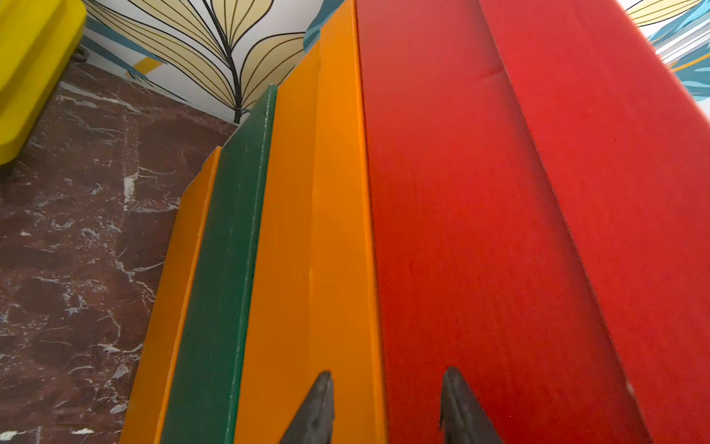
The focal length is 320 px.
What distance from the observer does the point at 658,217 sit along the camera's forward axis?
0.243ft

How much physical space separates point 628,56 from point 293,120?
0.738 feet

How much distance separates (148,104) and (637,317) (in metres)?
0.59

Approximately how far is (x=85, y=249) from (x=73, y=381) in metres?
0.12

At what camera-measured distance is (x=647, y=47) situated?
83 millimetres

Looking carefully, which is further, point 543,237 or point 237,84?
point 237,84

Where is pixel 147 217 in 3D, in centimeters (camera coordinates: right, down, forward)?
(-26.1, -0.7, 44.3)

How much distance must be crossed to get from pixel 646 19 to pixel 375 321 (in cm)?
73.2

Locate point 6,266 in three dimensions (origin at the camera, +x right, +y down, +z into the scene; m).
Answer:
(-0.328, 0.037, 0.347)

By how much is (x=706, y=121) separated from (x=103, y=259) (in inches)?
19.46

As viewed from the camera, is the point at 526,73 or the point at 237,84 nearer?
the point at 526,73

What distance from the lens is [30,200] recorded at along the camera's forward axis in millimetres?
374

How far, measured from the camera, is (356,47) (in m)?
0.21

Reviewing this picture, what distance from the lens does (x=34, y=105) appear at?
26.7 centimetres

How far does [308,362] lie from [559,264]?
117 millimetres

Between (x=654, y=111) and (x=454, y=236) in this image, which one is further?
(x=454, y=236)

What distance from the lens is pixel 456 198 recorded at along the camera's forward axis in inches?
4.81

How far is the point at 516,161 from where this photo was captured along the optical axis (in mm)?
107

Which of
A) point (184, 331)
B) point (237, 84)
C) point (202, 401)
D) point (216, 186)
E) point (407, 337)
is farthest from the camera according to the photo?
point (237, 84)

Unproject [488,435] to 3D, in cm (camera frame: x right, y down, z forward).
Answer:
(2.9, 4.2, 7.0)

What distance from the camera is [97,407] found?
0.35m

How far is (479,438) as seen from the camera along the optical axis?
69mm

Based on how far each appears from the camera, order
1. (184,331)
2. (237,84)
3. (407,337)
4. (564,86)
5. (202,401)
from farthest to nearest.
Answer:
(237,84) → (184,331) → (202,401) → (407,337) → (564,86)
